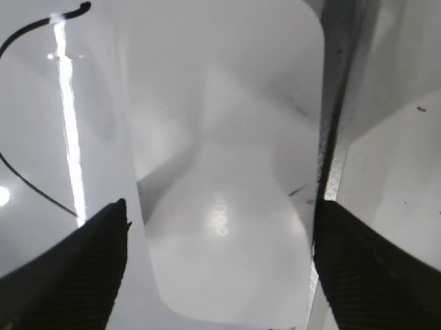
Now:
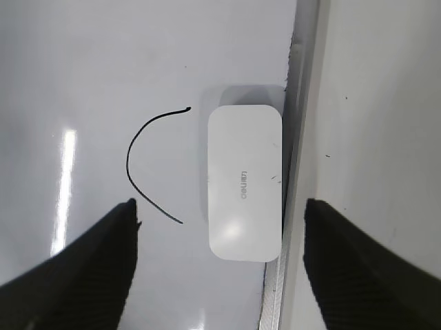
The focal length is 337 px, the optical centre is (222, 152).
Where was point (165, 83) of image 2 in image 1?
out of view
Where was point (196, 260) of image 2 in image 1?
[150, 286]
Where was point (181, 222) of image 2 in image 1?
hidden
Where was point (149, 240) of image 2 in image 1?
hidden
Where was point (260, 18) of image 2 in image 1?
out of view
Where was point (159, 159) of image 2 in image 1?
[47, 120]
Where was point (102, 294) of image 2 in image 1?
on the gripper
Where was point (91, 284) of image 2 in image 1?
on the gripper
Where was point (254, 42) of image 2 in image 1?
out of view
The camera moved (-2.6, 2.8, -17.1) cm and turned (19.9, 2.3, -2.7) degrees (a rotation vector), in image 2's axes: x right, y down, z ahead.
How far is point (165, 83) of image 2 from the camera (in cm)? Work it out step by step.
In image 1: out of view, so can't triangulate
Estimated depth ≈ 31.2 cm
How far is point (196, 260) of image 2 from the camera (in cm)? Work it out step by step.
In image 1: (150, 286)
Lens distortion: small
With the camera's turn undone = (150, 286) rotated by (-19.9, -2.3, 2.7) degrees = (105, 448)
Disparity in y = 448 - 260 = 188 px
Pixels from centre = 448 - 152 = 296 px
Depth = (focal length · move down - pixels from centre · move ahead) / disparity = (337 · 2.8 - 296 · (-17.1)) / 188 = (943.6 - (-5061.6)) / 188 = 6005.2 / 188 = 31.9 cm
